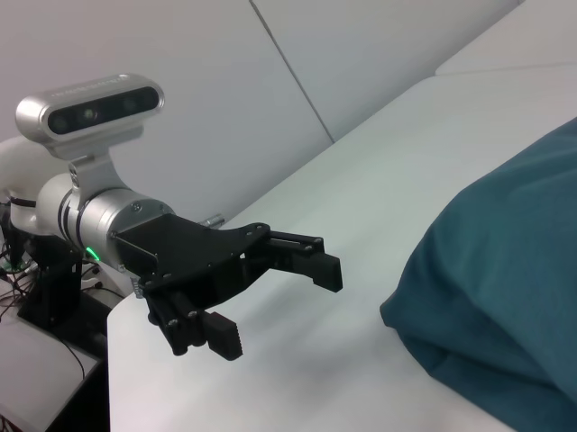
### Camera-to-point at <175, 49> range? Tell me briefly.
Close to 79.1 centimeters.

### Camera-to-point at <528, 78> range? Tell me briefly.
Close to 62.1 centimeters.

### Camera-to-point at <264, 74> range? Tell me briefly.
Close to 84.3 centimeters.

